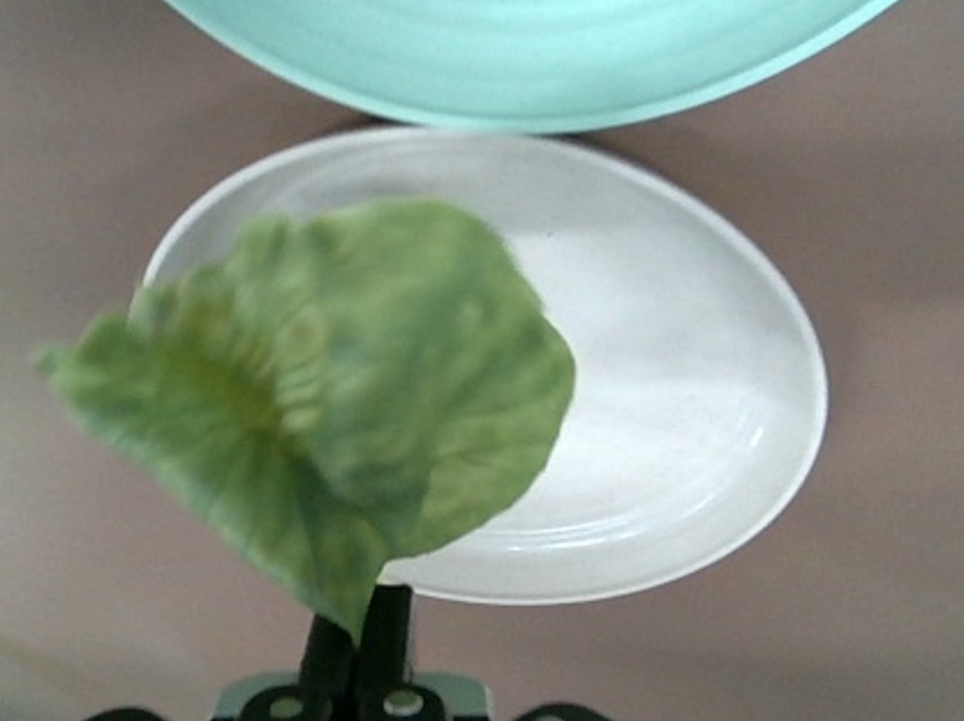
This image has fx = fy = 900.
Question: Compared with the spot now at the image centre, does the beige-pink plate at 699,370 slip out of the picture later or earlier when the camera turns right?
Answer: Later

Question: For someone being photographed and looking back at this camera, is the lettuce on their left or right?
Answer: Right

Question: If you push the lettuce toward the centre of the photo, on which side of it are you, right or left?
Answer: Left

